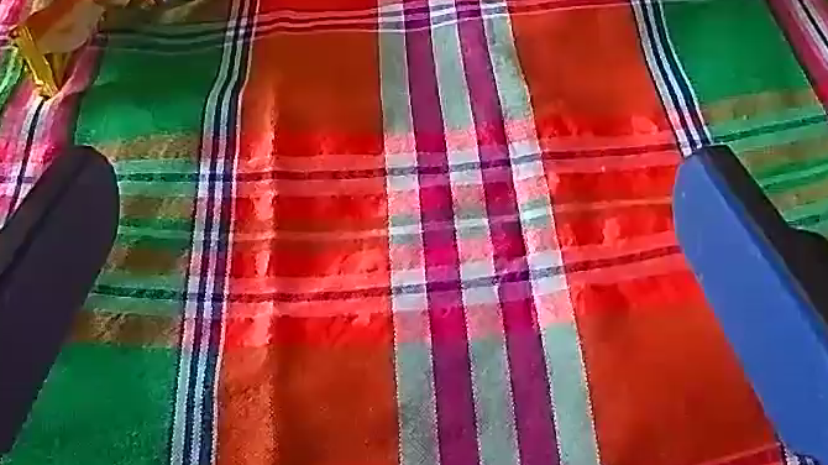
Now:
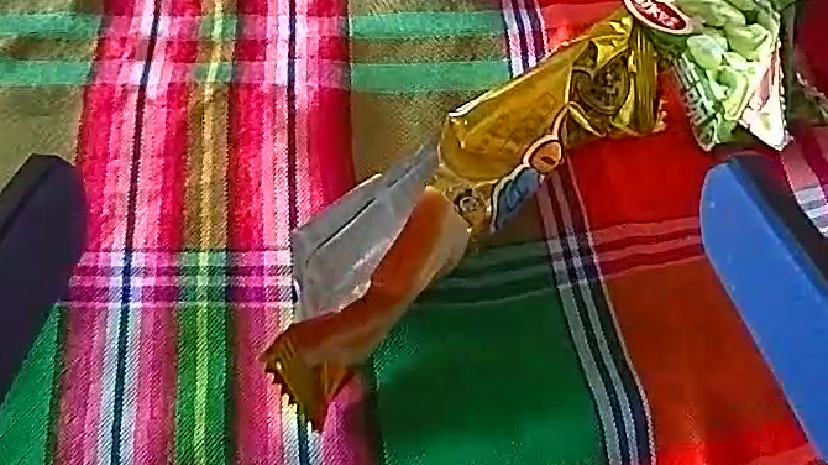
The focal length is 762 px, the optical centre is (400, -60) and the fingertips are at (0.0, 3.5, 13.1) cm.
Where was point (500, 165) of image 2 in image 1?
out of view
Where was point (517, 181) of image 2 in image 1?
out of view
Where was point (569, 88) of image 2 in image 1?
out of view
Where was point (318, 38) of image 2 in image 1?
out of view
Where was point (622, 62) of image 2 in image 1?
out of view
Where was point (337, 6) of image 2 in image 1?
out of view
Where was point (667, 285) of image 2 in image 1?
[297, 44]
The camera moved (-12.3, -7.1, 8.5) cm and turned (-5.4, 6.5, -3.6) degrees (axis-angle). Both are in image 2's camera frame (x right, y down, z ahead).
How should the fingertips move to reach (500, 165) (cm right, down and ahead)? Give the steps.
Match in image 1: out of view, so can't triangulate
Depth ≈ 15.5 cm
Right of the camera = (x − centre x) × depth ÷ focal length = (500 − 400) × 15.5 ÷ 762 = 2.0 cm
Down from the camera = (y − centre y) × depth ÷ focal length = (165 − (-60)) × 15.5 ÷ 762 = 4.6 cm
From the fingertips = (right, down, depth) − fingertips = (2.0, 4.6, 15.5) − (0.0, 3.5, 13.1) = (2.0, 1.1, 2.4) cm
Would the fingertips close on that exact spot? no
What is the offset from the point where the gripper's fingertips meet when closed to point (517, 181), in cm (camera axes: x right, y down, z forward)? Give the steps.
Match in image 1: out of view, so can't triangulate
Depth ≈ 14.9 cm
Right of the camera ≈ 2.4 cm
Down from the camera ≈ 4.9 cm
From the fingertips = (right, down, depth) − fingertips = (2.4, 4.9, 14.9) − (0.0, 3.5, 13.1) = (2.4, 1.4, 1.8) cm
Would the fingertips close on that exact spot? no
